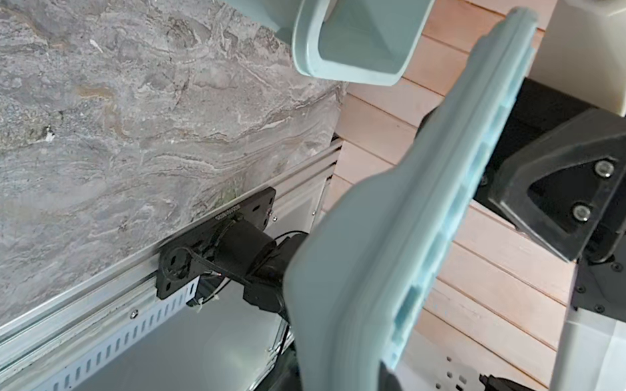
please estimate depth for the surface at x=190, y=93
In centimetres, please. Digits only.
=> 39.7
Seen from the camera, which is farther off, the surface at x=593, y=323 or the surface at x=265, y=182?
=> surface at x=265, y=182
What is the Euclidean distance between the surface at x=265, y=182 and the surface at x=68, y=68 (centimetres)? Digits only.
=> 33.8
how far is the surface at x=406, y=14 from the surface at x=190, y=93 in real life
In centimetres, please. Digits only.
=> 20.8
